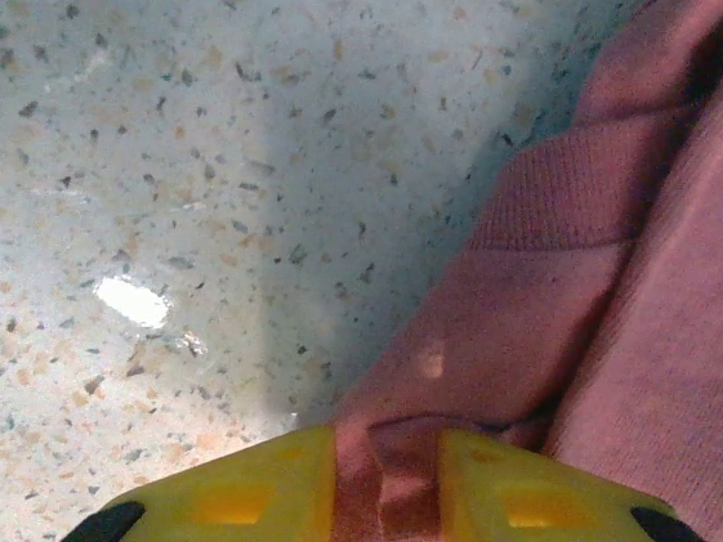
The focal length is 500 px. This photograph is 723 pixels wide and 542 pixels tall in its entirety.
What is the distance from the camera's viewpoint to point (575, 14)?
0.273 feet

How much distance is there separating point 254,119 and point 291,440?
54 millimetres

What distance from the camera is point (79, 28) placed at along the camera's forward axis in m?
0.080

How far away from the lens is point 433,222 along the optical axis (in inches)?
3.66

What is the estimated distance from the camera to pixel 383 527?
90mm

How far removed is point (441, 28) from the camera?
83 mm

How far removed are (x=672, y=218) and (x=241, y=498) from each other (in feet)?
0.253

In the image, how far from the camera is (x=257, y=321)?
0.318 ft

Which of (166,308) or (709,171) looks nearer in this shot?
(709,171)

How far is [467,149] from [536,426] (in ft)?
0.168

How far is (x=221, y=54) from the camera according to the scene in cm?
8.2

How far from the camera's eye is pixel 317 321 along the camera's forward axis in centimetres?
9.8

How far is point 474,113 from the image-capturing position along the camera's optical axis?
0.087 meters

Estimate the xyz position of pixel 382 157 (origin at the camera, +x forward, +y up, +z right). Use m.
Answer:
(0.089, 0.020, 0.004)

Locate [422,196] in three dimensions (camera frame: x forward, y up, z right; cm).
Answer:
(9.1, 1.4, 1.1)

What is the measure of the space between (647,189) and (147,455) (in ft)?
0.350

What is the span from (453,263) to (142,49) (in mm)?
62

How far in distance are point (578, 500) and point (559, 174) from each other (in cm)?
4.8

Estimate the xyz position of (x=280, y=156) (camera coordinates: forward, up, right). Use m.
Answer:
(0.088, 0.020, -0.014)
